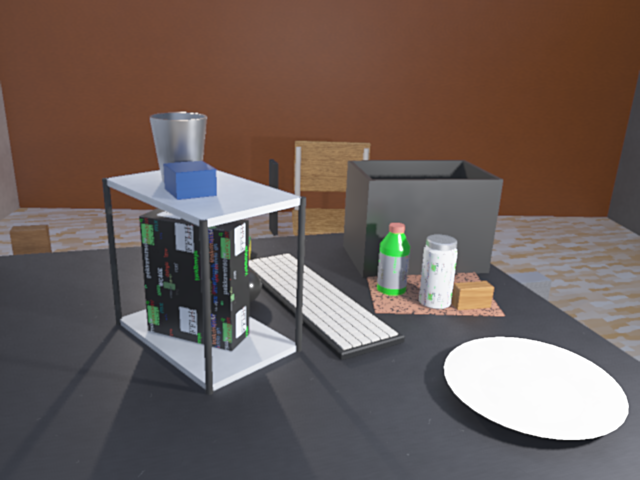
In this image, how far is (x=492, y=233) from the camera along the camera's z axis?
1.26 m

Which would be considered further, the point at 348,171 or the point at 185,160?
the point at 348,171

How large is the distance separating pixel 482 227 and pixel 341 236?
38.9cm

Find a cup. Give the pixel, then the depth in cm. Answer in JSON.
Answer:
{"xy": [178, 137], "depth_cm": 86.6}

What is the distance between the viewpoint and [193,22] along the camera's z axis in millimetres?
4173

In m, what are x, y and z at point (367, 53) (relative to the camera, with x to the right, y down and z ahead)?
(0.365, -1.433, 4.327)

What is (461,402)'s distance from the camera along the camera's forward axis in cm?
83.0

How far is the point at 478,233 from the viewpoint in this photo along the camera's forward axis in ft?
4.12

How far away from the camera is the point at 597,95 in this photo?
455.3 centimetres

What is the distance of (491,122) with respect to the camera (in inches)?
180.05

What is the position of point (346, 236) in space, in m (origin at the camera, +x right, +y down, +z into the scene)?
(0.065, -0.009, 1.388)

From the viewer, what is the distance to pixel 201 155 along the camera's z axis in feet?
2.98

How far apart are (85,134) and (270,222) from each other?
1628 millimetres

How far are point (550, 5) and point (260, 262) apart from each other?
13.178ft

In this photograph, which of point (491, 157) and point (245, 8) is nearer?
point (245, 8)

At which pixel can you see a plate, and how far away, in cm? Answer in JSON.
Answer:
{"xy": [536, 388], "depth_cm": 86.3}

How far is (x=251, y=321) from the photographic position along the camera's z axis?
1016 mm

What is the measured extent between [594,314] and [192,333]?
282.8 centimetres

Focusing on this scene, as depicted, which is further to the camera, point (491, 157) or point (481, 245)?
point (491, 157)
